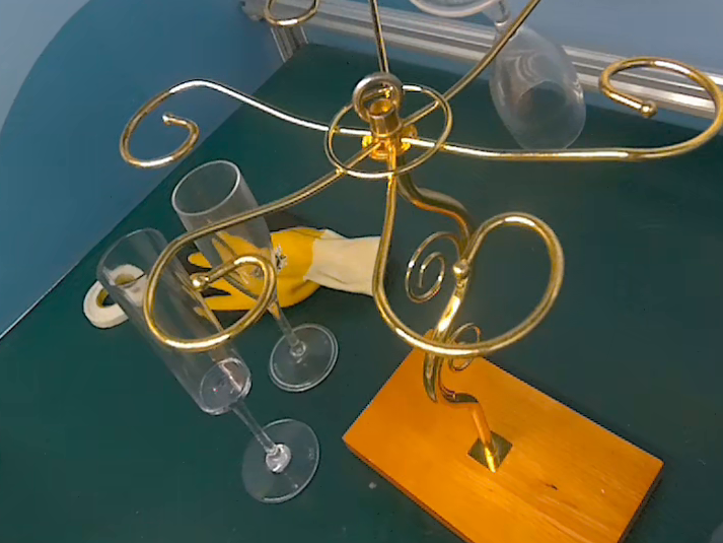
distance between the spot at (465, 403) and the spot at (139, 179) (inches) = 24.9
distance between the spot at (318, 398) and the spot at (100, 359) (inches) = 10.7
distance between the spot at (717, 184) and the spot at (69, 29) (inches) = 28.4
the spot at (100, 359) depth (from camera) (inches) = 29.1
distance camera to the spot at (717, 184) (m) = 0.642
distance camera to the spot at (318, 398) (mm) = 623
